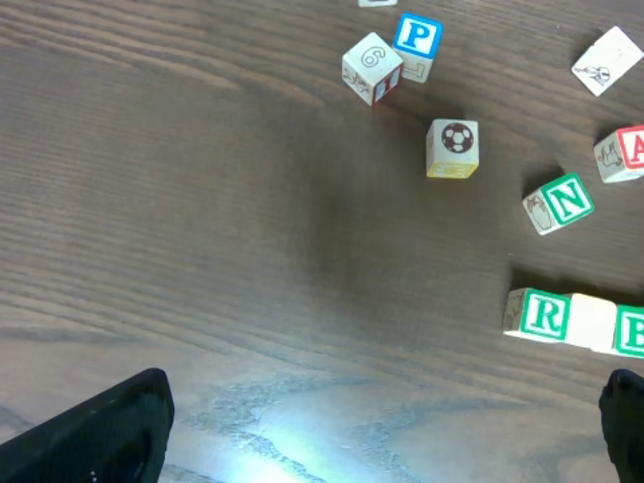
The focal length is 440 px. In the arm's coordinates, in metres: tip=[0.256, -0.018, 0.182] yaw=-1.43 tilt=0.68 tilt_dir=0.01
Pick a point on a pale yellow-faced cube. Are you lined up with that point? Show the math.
Pale yellow-faced cube: at (452, 134)
Going straight down, the gripper lands at: (349, 356)
Gap right in the image: about 0.062 m
Gap up in the image: about 0.141 m
Image right, in the arm's axes = (cos(yaw), sin(yaw)) = (cos(-1.43), sin(-1.43)) = (0.140, -0.990)
Image up, in the arm's axes = (-sin(yaw), cos(yaw)) = (0.990, 0.140)
Move = gap right * image right + gap up * image up = 0.062 * (0.140, -0.990) + 0.141 * (0.990, 0.140) = (0.148, -0.042) m
Target = tip + move = (0.256, -0.018) + (0.148, -0.042) = (0.404, -0.060) m
Length of the move = sqrt(0.148^2 + (-0.042)^2) = 0.154 m
Lined up (within 0.02 m)? 0.154 >= 0.02, so no
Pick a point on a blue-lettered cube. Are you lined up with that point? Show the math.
Blue-lettered cube: at (420, 31)
Going straight down, the gripper lands at: (349, 356)
Gap right in the image: about 0.043 m
Gap up in the image: about 0.215 m
Image right, in the arm's axes = (cos(yaw), sin(yaw)) = (cos(-1.43), sin(-1.43)) = (0.140, -0.990)
Image up, in the arm's axes = (-sin(yaw), cos(yaw)) = (0.990, 0.140)
Move = gap right * image right + gap up * image up = 0.043 * (0.140, -0.990) + 0.215 * (0.990, 0.140) = (0.219, -0.012) m
Target = tip + move = (0.256, -0.018) + (0.219, -0.012) = (0.475, -0.030) m
Length of the move = sqrt(0.219^2 + (-0.012)^2) = 0.219 m
Lined up (within 0.02 m)? 0.219 >= 0.02, so no
